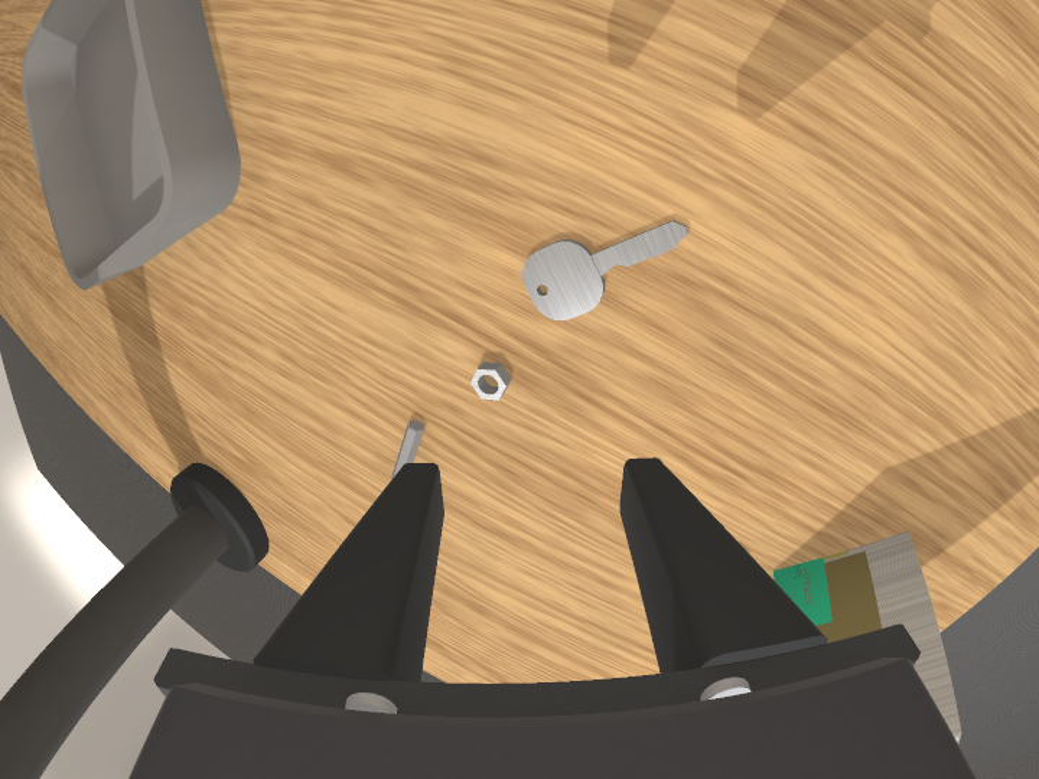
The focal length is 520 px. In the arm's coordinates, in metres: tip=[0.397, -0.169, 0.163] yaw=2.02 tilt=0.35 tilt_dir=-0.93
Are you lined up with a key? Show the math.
Key: pixel (586, 269)
Going straight down, the gripper lands at: (619, 310)
Error right in the picture ~ -0.012 m
Error up in the picture ~ 0.015 m
Picture right, in the arm's axes = (cos(yaw), sin(yaw)) = (cos(2.02), sin(2.02)) = (-0.434, 0.901)
Picture up, in the arm's axes = (-sin(yaw), cos(yaw)) = (-0.901, -0.434)
Move = error right * picture right + error up * picture up = -0.012 * (-0.434, 0.901) + 0.015 * (-0.901, -0.434) = (-0.008, -0.017) m
Goal = tip + move = (0.397, -0.169) + (-0.008, -0.017) = (0.389, -0.186) m
Distance to move = sqrt((-0.008)**2 + (-0.017)**2) = 0.019 m
Lined up (within 0.02 m)? 0.019 < 0.02, so yes
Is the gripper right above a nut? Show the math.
Nut: pixel (485, 387)
Going straight down, the gripper lands at: (619, 310)
Error right in the picture ~ -0.050 m
Error up in the picture ~ -0.037 m
Picture right, in the arm's axes = (cos(yaw), sin(yaw)) = (cos(2.02), sin(2.02)) = (-0.434, 0.901)
Picture up, in the arm's axes = (-sin(yaw), cos(yaw)) = (-0.901, -0.434)
Move = error right * picture right + error up * picture up = -0.050 * (-0.434, 0.901) + (-0.037) * (-0.901, -0.434) = (0.055, -0.029) m
Goal = tip + move = (0.397, -0.169) + (0.055, -0.029) = (0.452, -0.198) m
Distance to move = sqrt(0.055**2 + (-0.029)**2) = 0.062 m
Lined up (within 0.02 m)? 0.062 >= 0.02, so no
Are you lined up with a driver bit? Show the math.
Driver bit: pixel (409, 445)
Going straight down, the gripper lands at: (619, 310)
Error right in the picture ~ -0.087 m
Error up in the picture ~ -0.070 m
Picture right, in the arm's axes = (cos(yaw), sin(yaw)) = (cos(2.02), sin(2.02)) = (-0.434, 0.901)
Picture up, in the arm's axes = (-sin(yaw), cos(yaw)) = (-0.901, -0.434)
Move = error right * picture right + error up * picture up = -0.087 * (-0.434, 0.901) + (-0.070) * (-0.901, -0.434) = (0.101, -0.048) m
Goal = tip + move = (0.397, -0.169) + (0.101, -0.048) = (0.498, -0.217) m
Distance to move = sqrt(0.101**2 + (-0.048)**2) = 0.112 m
Lined up (within 0.02 m)? 0.112 >= 0.02, so no
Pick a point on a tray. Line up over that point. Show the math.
Tray: pixel (114, 133)
Going straight down, the gripper lands at: (619, 310)
Error right in the picture ~ -0.282 m
Error up in the picture ~ 0.094 m
Picture right, in the arm's axes = (cos(yaw), sin(yaw)) = (cos(2.02), sin(2.02)) = (-0.434, 0.901)
Picture up, in the arm's axes = (-sin(yaw), cos(yaw)) = (-0.901, -0.434)
Move = error right * picture right + error up * picture up = -0.282 * (-0.434, 0.901) + 0.094 * (-0.901, -0.434) = (0.038, -0.295) m
Goal = tip + move = (0.397, -0.169) + (0.038, -0.295) = (0.435, -0.464) m
Distance to move = sqrt(0.038**2 + (-0.295)**2) = 0.297 m
Already lined up (within 0.02 m)? 0.297 >= 0.02, so no
